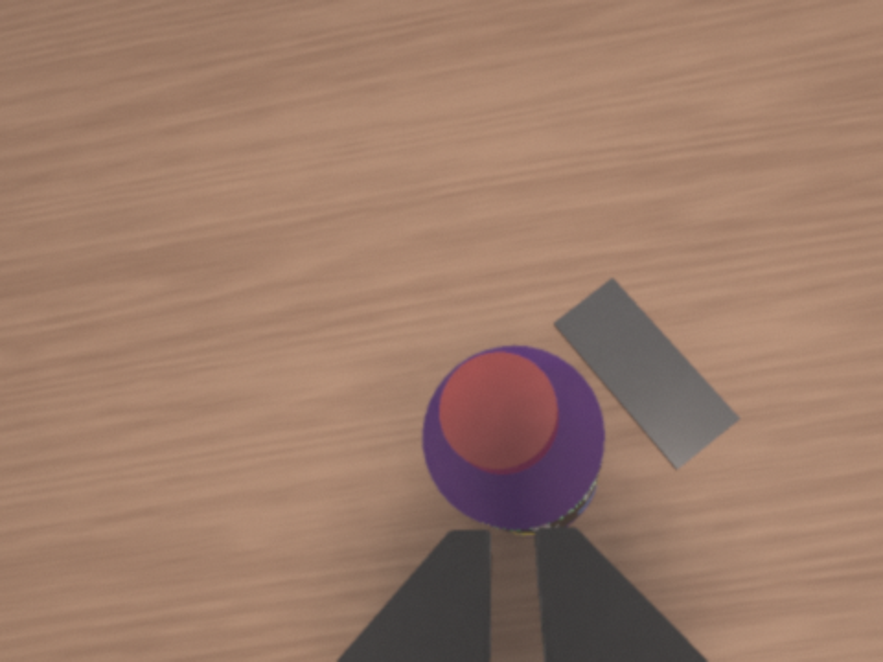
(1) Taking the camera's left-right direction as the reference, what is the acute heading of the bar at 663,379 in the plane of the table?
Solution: 54 degrees
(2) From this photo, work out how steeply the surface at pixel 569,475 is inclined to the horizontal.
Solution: 60 degrees
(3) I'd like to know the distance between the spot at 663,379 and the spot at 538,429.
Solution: 138 mm
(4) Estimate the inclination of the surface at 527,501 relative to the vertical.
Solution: 30 degrees
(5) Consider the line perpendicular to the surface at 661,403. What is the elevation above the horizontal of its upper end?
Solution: 90 degrees
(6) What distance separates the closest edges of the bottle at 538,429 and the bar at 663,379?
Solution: 18 mm
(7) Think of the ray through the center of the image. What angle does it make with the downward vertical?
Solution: 20 degrees
